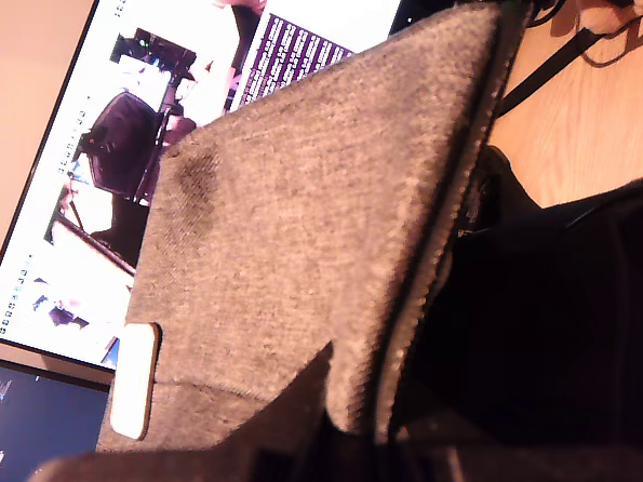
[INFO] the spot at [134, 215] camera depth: 545 millimetres
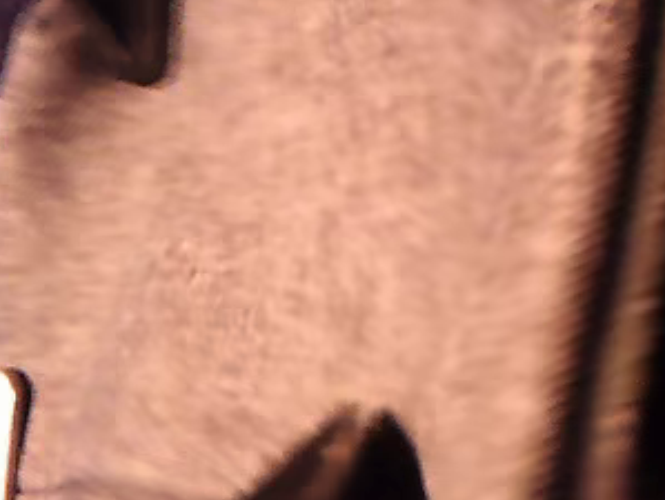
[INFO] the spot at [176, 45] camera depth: 173 millimetres
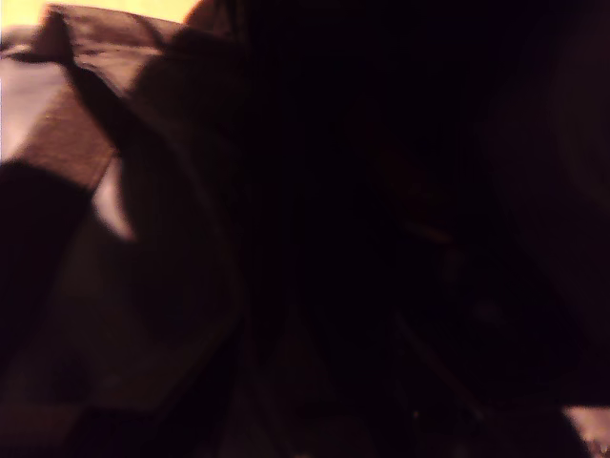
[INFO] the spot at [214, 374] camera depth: 102 millimetres
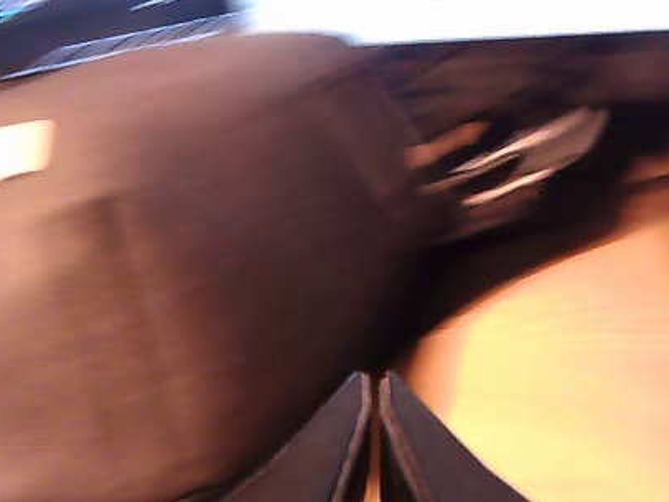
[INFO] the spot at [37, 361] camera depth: 335 millimetres
